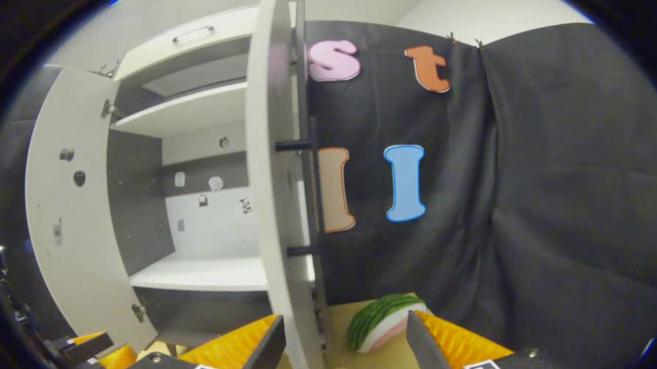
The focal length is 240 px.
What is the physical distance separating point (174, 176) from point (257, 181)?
721mm

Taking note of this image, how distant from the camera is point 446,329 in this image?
0.314ft

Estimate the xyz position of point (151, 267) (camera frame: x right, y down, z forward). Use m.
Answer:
(-0.527, 0.245, 0.502)

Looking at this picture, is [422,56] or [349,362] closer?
[349,362]

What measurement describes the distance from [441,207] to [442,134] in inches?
12.79

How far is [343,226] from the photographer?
2.689 feet

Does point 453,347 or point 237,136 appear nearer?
point 453,347

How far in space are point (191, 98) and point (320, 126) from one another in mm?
463

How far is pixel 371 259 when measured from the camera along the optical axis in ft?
2.716

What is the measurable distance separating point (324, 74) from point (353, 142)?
0.327 m

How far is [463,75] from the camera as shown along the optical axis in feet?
2.635

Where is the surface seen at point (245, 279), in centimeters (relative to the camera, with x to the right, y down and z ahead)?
(-18.2, 22.4, 44.2)

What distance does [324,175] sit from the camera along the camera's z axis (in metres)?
0.814

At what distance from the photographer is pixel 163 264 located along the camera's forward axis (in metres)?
0.536

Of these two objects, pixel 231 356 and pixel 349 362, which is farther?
pixel 349 362

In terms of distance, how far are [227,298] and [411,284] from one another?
0.716 m

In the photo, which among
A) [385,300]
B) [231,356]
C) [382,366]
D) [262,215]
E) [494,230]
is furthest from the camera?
[494,230]

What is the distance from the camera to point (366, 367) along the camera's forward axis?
0.447 meters

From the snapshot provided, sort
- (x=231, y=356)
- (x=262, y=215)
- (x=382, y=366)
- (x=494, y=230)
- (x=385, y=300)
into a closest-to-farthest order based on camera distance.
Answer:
1. (x=231, y=356)
2. (x=262, y=215)
3. (x=382, y=366)
4. (x=385, y=300)
5. (x=494, y=230)

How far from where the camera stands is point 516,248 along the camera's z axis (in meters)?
0.656

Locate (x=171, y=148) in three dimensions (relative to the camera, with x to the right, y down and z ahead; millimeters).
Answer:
(-555, -171, 691)

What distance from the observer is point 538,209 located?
1.934 feet

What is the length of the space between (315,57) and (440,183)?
741mm
